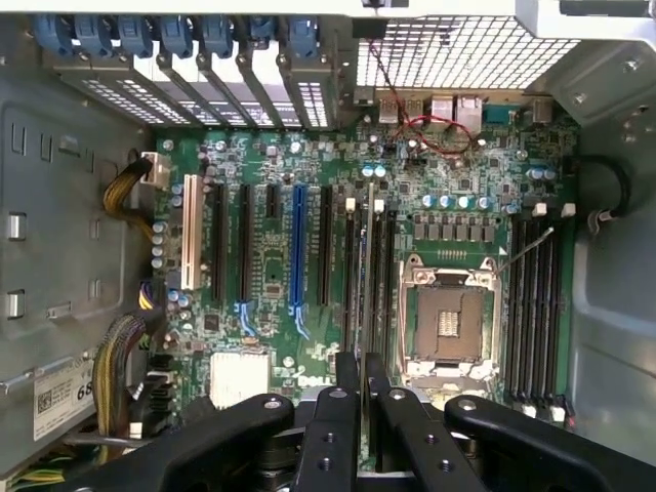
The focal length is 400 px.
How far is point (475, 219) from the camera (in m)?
0.304
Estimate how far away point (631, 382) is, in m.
0.238
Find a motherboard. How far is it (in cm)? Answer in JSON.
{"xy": [305, 246], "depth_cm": 31.1}
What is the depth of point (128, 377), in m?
0.308
